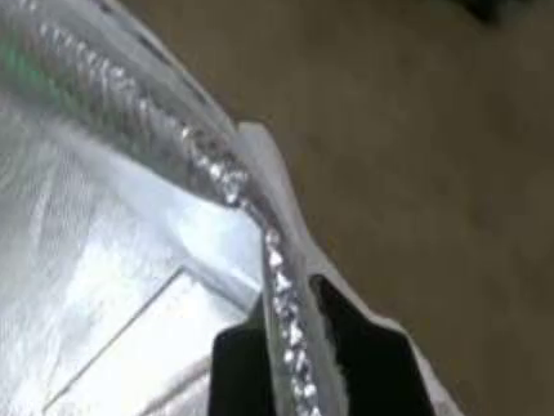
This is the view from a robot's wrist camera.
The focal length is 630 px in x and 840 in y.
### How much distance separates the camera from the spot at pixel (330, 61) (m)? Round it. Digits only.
0.78

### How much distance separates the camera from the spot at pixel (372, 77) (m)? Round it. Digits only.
0.79

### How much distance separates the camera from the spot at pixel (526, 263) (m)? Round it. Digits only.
0.70

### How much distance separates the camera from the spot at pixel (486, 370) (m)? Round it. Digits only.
0.61

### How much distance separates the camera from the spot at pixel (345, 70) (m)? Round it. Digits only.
0.78

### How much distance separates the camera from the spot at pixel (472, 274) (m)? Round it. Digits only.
0.67

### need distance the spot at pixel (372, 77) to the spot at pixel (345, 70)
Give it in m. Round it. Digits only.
0.03

